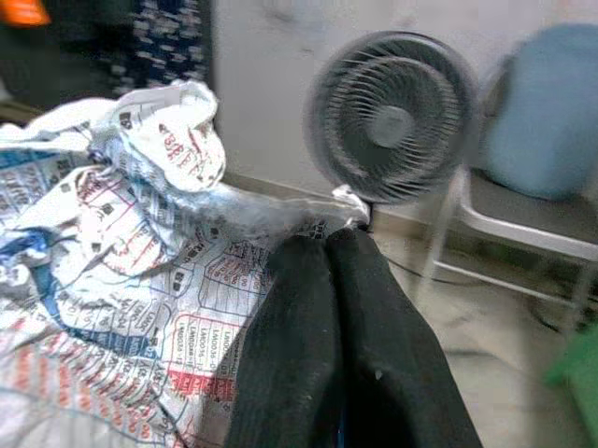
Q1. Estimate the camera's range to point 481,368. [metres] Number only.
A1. 0.981

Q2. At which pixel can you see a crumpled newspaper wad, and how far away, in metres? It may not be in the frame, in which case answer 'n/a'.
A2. 111,280, 0.103 metres

